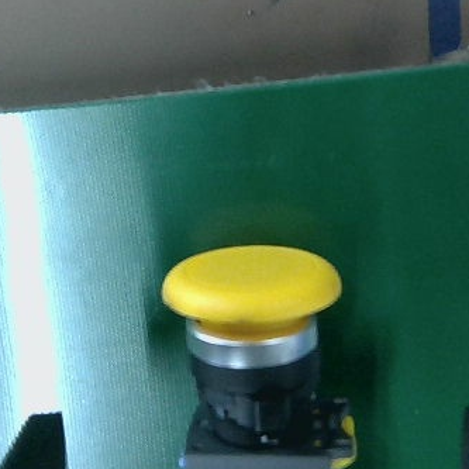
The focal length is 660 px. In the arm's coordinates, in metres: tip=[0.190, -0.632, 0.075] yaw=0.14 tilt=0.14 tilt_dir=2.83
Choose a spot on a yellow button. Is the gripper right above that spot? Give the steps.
Yellow button: pixel (247, 288)
Going straight down, the gripper lands at: (259, 424)
Error right in the image: about -0.002 m
Error up in the image: about 0.037 m
Image right, in the arm's axes = (cos(yaw), sin(yaw)) = (cos(0.14), sin(0.14)) = (0.990, 0.140)
Image up, in the arm's axes = (-sin(yaw), cos(yaw)) = (-0.140, 0.990)
Move = error right * image right + error up * image up = -0.002 * (0.990, 0.140) + 0.037 * (-0.140, 0.990) = (-0.007, 0.036) m
New position = tip + move = (0.190, -0.632) + (-0.007, 0.036) = (0.183, -0.596) m
Distance to move = sqrt((-0.007)^2 + 0.036^2) = 0.037 m
Lined up (within 0.02 m)? 0.037 >= 0.02, so no
